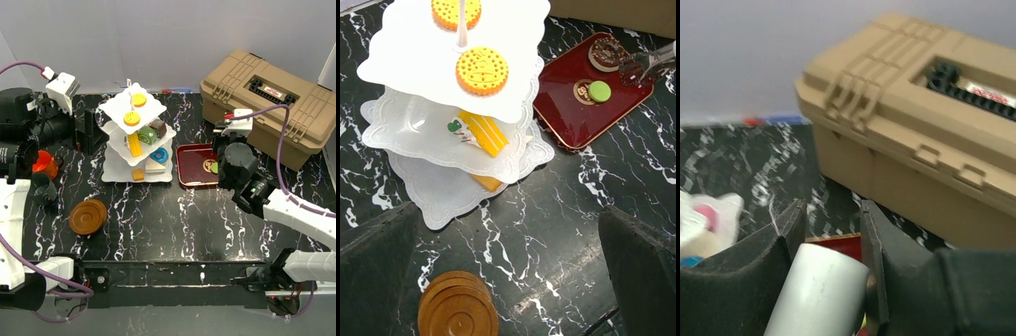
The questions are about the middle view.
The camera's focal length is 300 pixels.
Which way is the three-tier stand at (396, 63) from the fingertips, left or right, and how far, in m? Answer in JSON. Positive means right. Answer: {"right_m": -0.099}
The orange cake slice at (483, 133): still ahead of the fingertips after they advance 0.14 metres in the direction they face? Answer in JSON. Answer: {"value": true}
To grab the orange cake slice at (483, 133), do I steer left or right? Answer in JSON. Answer: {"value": "left"}
Distance from the jaw tips to the three-tier stand at (396, 63) along the approach axis, in m? Answer in JSON. Answer: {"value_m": 0.160}
